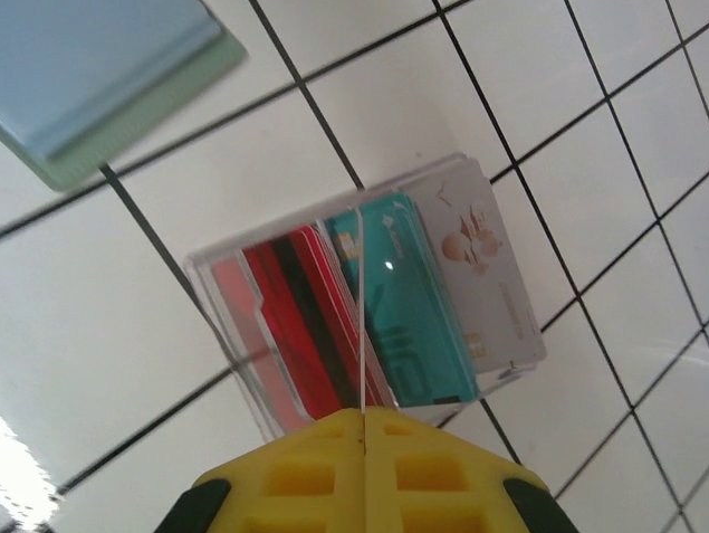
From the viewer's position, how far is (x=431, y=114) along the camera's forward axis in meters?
0.251

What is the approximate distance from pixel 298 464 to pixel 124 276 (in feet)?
0.499

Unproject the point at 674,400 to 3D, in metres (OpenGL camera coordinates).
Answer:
(0.246, -0.103, -0.334)

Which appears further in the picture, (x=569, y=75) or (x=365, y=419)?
(x=569, y=75)

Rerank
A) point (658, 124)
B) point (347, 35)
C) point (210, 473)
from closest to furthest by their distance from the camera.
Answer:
1. point (210, 473)
2. point (347, 35)
3. point (658, 124)

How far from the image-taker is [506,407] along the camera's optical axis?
270mm

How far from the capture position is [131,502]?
189mm

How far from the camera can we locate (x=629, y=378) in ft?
1.029

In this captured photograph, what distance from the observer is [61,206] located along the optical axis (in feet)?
0.592

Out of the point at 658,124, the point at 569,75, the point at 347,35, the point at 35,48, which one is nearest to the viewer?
the point at 35,48

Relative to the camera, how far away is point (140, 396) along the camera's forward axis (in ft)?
0.627

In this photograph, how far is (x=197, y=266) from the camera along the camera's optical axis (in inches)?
7.91

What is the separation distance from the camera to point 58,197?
0.180 meters

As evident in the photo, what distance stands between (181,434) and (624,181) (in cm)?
32.5

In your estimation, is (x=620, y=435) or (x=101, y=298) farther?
(x=620, y=435)

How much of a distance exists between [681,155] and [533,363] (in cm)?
26.1

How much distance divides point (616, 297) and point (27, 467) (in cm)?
34.9

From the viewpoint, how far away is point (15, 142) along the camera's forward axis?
17.3 centimetres

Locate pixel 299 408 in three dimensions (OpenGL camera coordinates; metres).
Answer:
(-0.024, -0.062, -0.191)

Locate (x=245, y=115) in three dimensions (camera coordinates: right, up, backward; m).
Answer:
(-0.052, 0.072, -0.210)

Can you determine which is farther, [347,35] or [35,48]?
[347,35]

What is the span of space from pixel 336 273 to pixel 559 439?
214 mm

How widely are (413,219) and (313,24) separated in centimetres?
12.5
